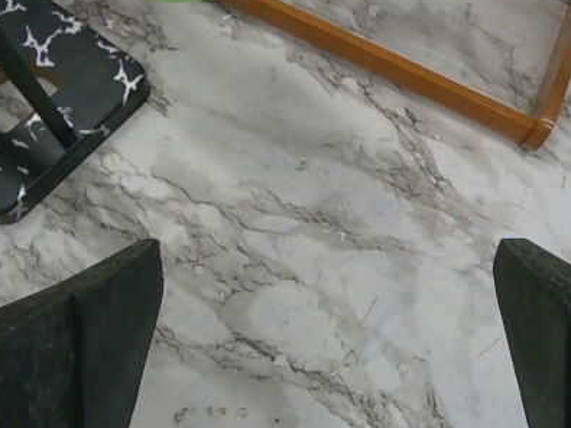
### Where along the depth axis is pixel (495,80), counting from the camera?
0.434 metres

### quick q: pixel (182,311) under 0.8 metres from the cam? (Y/N)
Y

### For this image, determine the depth of pixel (51,78).
0.403 metres

